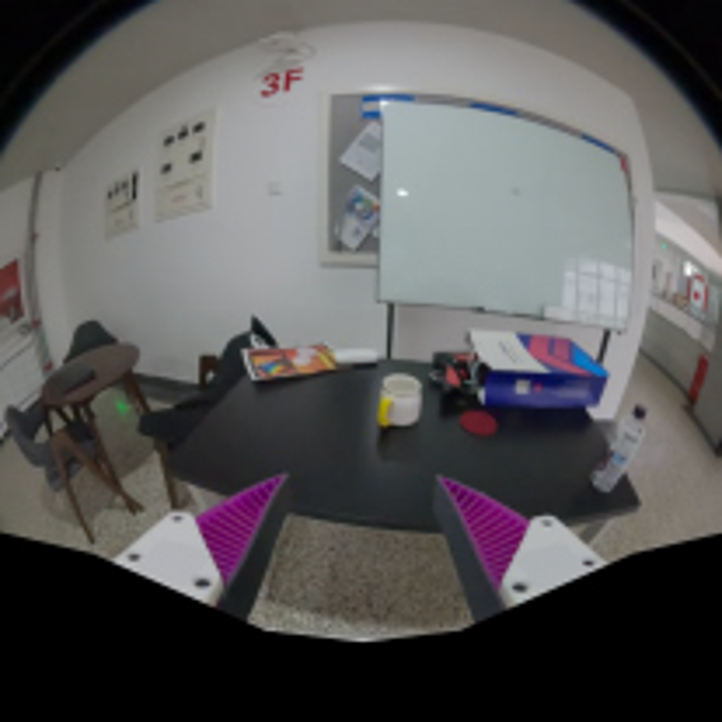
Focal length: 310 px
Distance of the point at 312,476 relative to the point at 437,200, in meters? 1.051 m.
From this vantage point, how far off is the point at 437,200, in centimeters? 103.9 cm.
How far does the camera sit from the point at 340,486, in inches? 19.7 in.
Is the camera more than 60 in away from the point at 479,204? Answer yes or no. No.
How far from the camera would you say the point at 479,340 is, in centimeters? 89.4 cm.
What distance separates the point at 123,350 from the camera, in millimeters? 1277 mm.
